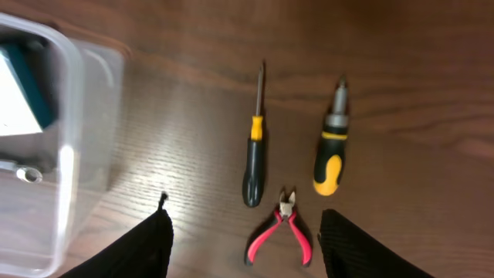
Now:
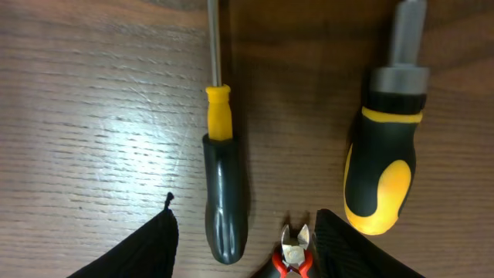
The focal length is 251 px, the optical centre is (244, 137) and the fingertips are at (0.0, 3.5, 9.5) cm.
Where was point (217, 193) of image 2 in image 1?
[251, 165]
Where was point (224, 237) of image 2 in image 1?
[252, 189]
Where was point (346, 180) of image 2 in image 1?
[313, 166]
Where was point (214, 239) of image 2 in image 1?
[247, 191]
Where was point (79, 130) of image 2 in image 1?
[189, 131]
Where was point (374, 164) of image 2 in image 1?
[325, 157]
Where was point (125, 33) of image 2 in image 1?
[220, 91]
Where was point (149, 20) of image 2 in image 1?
[231, 86]
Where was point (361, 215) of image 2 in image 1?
[319, 182]
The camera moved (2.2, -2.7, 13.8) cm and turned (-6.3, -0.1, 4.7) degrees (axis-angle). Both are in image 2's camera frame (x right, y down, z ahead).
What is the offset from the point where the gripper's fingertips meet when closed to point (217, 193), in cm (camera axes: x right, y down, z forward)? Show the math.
Same point in image 1: (251, 165)
Lens distortion: small
Without the rotation = (251, 165) rotated by (6.3, 0.1, -4.7) degrees = (253, 137)
Parallax in y = 137 − 193 = -56 px
Pixels from centre = 137 − 137 = 0 px
Depth = (focal length × move down − pixels from centre × move ahead) / parallax = (251 × (-2.7) − 0 × 13.8) / (-56) = (-677.7 − 0) / (-56) = -677.7 / (-56) = 12.1 cm
Right of the camera = (x − centre x) × depth / focal length = (217 − 244) × 12.1 / 251 = -1.3 cm
Down from the camera = (y − centre y) × depth / focal length = (193 − 137) × 12.1 / 251 = 2.7 cm
Offset = (right, down, depth) − fingertips = (-1.3, 2.7, 12.1) − (0.0, 3.5, 9.5) = (-1.3, -0.8, 2.6) cm
Is that point where the fingertips would close? no
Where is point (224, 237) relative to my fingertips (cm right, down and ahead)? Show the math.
Same point in image 1: (252, 189)
Lens distortion: small
Without the rotation = (252, 189) rotated by (6.3, 0.1, -4.7) degrees = (255, 160)
Parallax in y = 160 − 237 = -77 px
Pixels from centre = 160 − 137 = 23 px
Depth = (focal length × move down − pixels from centre × move ahead) / parallax = (251 × (-2.7) − 23 × 13.8) / (-77) = (-677.7 − 317.4) / (-77) = -995.1 / (-77) = 12.9 cm
Right of the camera = (x − centre x) × depth / focal length = (224 − 244) × 12.9 / 251 = -1.0 cm
Down from the camera = (y − centre y) × depth / focal length = (237 − 137) × 12.9 / 251 = 5.1 cm
Offset = (right, down, depth) − fingertips = (-1.0, 5.1, 12.9) − (0.0, 3.5, 9.5) = (-1.0, 1.6, 3.4) cm
Is that point where the fingertips would close? no
